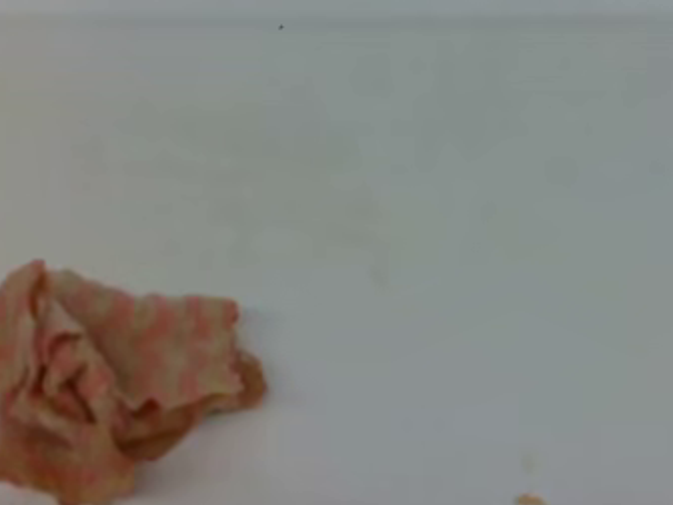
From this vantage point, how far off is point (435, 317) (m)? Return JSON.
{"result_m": 0.352}
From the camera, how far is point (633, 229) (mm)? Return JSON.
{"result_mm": 385}
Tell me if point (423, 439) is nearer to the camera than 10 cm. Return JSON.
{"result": false}
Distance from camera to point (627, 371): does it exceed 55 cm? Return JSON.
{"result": false}
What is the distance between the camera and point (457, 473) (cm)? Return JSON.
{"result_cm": 30.1}
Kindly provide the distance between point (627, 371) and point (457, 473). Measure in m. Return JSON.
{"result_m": 0.075}
